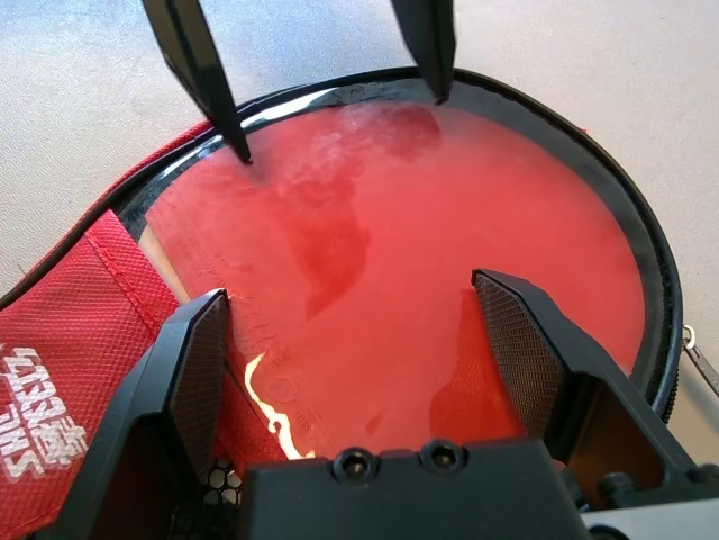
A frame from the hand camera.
1. how far away is the spot at (684, 248) from the camera in this shot
(Unit: cm) Leave out the unit.
15.8
2. camera to the spot at (321, 334) longer than camera to the spot at (296, 69)?
No
3. How far apart, point to point, are the spot at (296, 69) and the spot at (321, 334)? (Unit: cm) Leave out the unit.
12.5
